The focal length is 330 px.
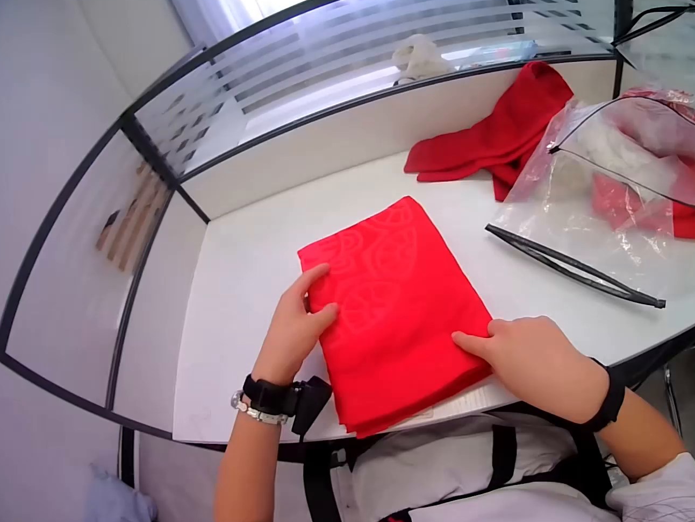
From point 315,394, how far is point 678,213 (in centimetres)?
54.1

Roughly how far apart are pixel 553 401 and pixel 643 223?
0.993 ft

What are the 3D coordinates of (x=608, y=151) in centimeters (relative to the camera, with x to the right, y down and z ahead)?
(38.7, -17.2, 36.5)

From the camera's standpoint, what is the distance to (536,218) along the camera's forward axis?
407mm

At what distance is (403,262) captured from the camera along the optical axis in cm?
43.8

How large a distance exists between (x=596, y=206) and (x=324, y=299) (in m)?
0.404

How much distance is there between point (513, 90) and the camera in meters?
0.481

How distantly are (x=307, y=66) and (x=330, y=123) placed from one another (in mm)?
279

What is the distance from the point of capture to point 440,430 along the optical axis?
0.401 m

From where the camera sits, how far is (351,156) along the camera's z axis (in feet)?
2.609

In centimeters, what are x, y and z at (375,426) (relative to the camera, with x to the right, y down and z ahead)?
(2.6, 19.2, 34.9)

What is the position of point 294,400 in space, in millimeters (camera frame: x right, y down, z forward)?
(-64, 153, 344)

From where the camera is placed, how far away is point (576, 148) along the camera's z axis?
1.221ft

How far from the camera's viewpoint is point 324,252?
1.597 ft

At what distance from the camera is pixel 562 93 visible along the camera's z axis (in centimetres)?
43.8

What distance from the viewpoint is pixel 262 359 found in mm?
342
